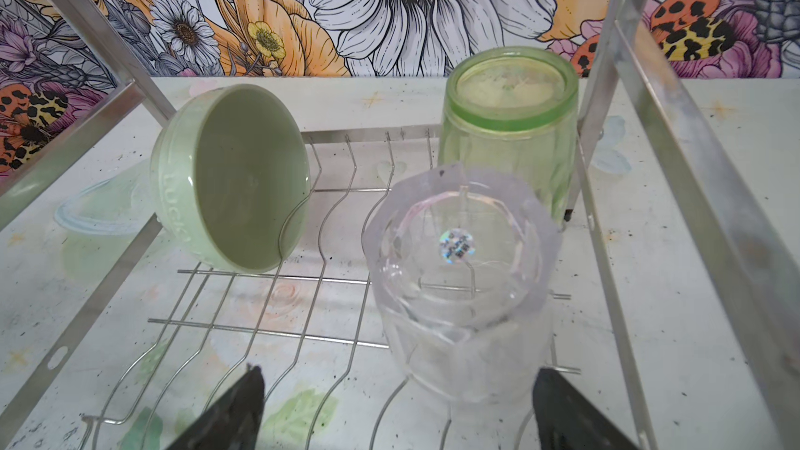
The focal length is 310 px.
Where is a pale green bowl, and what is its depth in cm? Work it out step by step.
Location: (254, 191)
Edge pixels: (151, 182), (308, 176)
Span in pixels = √((308 - 151)² + (182 - 176)²) = 157 px
Actual span ≈ 11.4 cm
Depth = focal length × actual span / span in pixels = 310 × 11.4 / 157 = 22.5 cm
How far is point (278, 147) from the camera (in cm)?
24.6
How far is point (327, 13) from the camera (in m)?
0.450
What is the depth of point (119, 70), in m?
0.218
